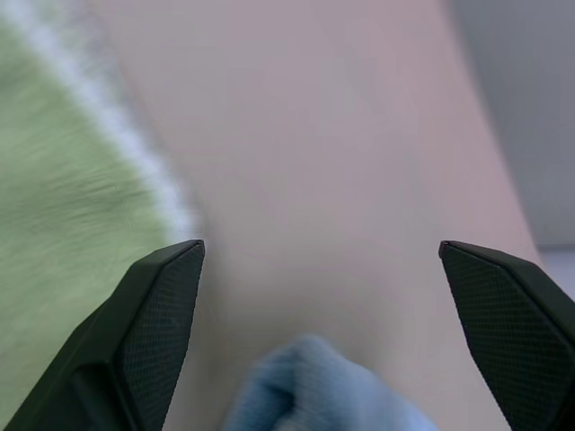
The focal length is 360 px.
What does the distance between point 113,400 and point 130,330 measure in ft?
0.038

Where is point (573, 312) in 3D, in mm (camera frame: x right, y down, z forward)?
(52, 17, 63)

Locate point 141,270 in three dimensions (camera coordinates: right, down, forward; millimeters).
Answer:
(-30, 12, 74)

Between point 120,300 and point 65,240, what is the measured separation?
59mm

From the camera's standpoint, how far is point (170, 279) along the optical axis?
0.078 m

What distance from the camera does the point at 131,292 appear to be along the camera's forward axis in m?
0.068

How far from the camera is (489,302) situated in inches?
3.14

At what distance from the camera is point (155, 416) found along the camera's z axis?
69 millimetres

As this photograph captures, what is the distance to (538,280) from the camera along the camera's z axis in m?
0.071

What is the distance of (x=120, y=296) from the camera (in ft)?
0.221

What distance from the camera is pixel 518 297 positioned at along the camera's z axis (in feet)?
0.227

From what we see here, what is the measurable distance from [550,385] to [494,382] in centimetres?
1.8

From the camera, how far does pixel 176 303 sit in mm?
82

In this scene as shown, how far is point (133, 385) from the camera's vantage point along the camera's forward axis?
62 mm

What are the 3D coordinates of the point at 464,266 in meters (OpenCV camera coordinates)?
(0.047, 0.013, 0.091)

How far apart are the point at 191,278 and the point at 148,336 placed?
0.092ft

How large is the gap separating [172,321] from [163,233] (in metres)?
0.062

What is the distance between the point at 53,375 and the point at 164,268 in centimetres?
2.7
